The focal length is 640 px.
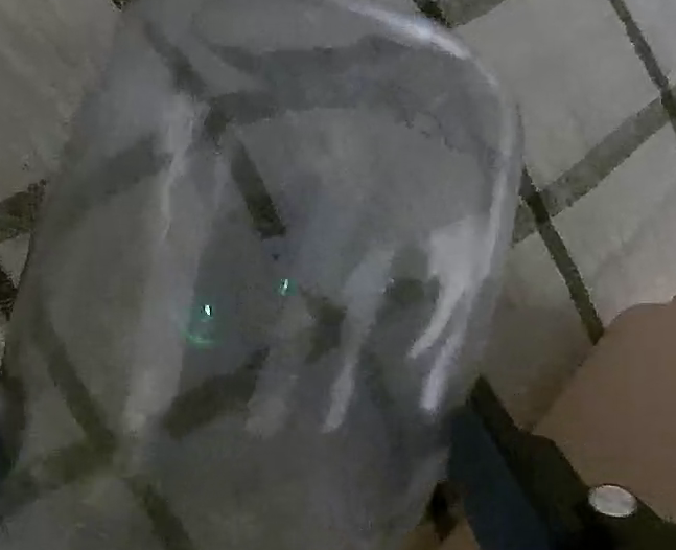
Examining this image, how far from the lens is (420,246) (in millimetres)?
92

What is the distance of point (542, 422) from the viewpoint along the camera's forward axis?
15.1 centimetres

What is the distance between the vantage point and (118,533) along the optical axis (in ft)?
0.267

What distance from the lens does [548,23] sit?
155 mm

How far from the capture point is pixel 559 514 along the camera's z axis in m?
0.081

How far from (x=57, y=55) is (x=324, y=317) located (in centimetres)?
8.1

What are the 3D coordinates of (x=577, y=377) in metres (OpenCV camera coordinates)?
(0.059, 0.026, 0.150)

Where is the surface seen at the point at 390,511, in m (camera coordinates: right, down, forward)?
(0.009, 0.037, 0.096)

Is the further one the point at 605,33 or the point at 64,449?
the point at 605,33

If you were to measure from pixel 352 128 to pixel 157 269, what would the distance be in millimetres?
33

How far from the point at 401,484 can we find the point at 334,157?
51 millimetres

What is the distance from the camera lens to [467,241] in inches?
3.76

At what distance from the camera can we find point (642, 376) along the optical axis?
4.99 inches

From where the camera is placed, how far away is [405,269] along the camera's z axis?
0.302 feet

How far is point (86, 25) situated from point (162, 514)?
0.097 metres

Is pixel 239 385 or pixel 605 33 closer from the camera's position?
pixel 239 385

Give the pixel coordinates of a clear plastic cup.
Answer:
[260, 287]
